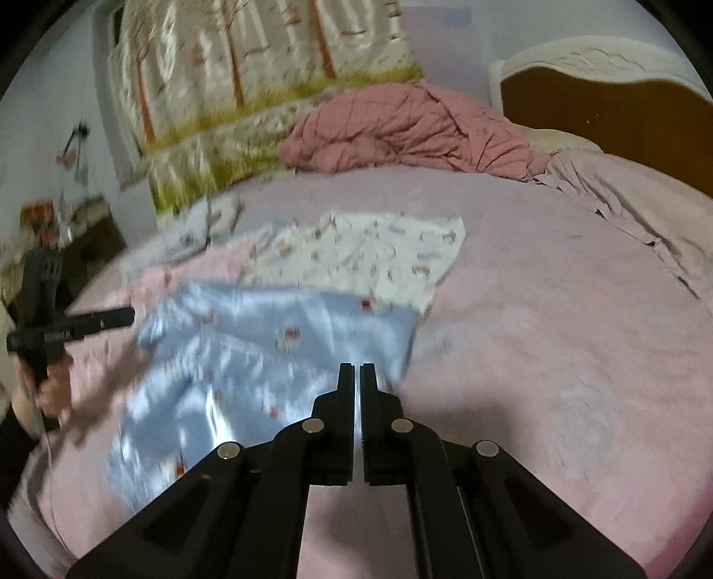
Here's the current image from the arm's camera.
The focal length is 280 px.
depth difference (the spot at (497,116) farther than the spot at (367,427)):
55.6 cm
distance camera to the spot at (326,186):
75.8 cm
lens-to-spot at (448,325) distance:
24.1 cm
the spot at (395,534) or the spot at (354,299) nearer camera:
the spot at (395,534)
3D distance between the spot at (448,325) and the spot at (395,534):
18.1 cm
sensor-to-spot at (515,161) distance:
54.4 cm
line length the spot at (326,186) to the spot at (367,427):
78.2 cm
